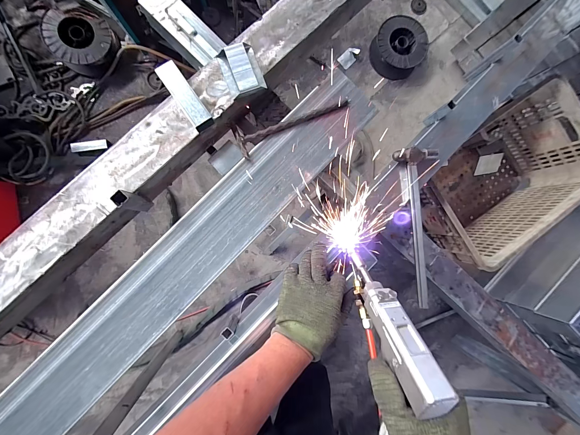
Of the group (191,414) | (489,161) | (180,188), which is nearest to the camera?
(191,414)

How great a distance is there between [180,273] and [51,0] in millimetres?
1442

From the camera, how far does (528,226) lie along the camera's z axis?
748mm

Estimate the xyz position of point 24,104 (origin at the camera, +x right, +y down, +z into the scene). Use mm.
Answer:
(-1136, -482, 1099)

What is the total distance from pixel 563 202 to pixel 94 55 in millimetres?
1778

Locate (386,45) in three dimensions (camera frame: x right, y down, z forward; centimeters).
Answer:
(45.3, -80.8, 120.7)

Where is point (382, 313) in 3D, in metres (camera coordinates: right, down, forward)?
(0.113, 0.118, 0.315)

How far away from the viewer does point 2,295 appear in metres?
0.480

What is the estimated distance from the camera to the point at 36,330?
1119 millimetres

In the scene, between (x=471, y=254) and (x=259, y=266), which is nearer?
(x=471, y=254)

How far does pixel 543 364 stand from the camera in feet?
2.282

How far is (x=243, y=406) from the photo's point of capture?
288 mm

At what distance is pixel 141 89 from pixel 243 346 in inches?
49.40

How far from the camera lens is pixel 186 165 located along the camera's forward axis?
592 millimetres

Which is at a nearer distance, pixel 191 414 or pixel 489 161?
pixel 191 414

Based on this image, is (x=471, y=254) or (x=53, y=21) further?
(x=53, y=21)

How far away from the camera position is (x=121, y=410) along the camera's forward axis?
71.3cm

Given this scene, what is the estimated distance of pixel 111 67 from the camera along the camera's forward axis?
114.4cm

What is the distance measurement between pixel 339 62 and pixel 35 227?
4.465 feet

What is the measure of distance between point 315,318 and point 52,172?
1.365 metres

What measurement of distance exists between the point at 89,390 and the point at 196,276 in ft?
1.012

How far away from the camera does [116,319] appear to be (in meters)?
0.536

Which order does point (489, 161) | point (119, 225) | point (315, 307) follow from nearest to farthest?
point (315, 307)
point (119, 225)
point (489, 161)
